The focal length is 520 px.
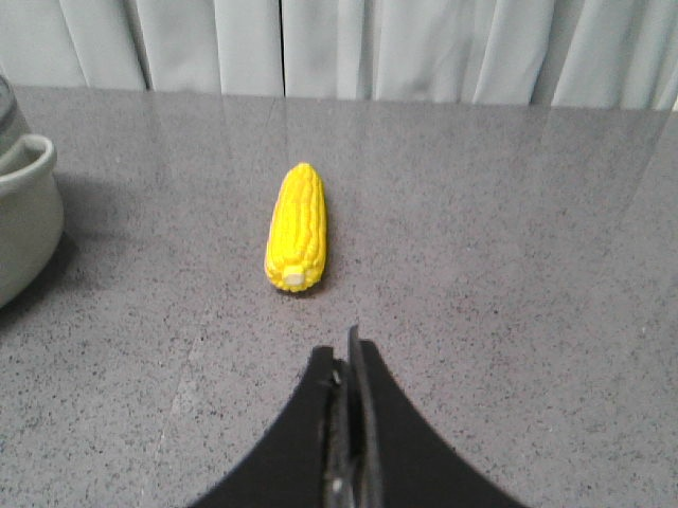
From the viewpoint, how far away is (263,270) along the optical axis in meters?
0.461

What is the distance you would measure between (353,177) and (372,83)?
0.222 metres

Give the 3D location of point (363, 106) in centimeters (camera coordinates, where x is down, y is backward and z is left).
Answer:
(-19.0, -73.4, -4.0)

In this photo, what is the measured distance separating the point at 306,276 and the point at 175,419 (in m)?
0.142

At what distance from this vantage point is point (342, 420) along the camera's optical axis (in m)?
0.091

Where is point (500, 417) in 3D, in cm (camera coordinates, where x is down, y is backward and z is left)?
(11.8, -35.1, -11.0)

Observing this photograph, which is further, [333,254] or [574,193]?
[574,193]

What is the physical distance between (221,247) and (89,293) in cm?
11.6

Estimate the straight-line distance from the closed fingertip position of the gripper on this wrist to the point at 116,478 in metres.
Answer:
0.262

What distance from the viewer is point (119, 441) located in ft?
1.091

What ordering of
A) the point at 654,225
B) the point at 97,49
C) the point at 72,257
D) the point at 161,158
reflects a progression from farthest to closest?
the point at 97,49
the point at 161,158
the point at 654,225
the point at 72,257

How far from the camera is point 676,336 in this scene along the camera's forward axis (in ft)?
1.346

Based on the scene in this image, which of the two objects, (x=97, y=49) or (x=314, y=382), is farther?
(x=97, y=49)

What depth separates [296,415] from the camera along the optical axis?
3.29 inches

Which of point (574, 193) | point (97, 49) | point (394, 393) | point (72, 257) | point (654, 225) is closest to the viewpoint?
point (394, 393)

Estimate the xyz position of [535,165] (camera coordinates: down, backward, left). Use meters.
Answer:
(-0.089, -0.614, -0.234)

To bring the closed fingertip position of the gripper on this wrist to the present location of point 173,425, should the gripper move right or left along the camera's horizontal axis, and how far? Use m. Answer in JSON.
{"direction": "left", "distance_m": 0.108}

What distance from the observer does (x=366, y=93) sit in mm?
753

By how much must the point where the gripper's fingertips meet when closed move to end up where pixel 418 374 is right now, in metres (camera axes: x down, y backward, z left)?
(0.064, -0.260, -0.057)

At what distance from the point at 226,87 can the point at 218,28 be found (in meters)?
0.083

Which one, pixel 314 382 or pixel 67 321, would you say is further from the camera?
pixel 67 321

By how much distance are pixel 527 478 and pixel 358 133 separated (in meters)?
0.459

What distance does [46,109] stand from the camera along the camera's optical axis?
2.299 ft

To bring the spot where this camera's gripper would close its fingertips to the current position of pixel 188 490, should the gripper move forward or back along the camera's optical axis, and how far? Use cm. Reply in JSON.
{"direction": "forward", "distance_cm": 19.3}

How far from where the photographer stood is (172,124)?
0.676 m

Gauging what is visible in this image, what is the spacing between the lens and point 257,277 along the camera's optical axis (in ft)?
1.488

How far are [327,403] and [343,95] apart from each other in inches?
27.91
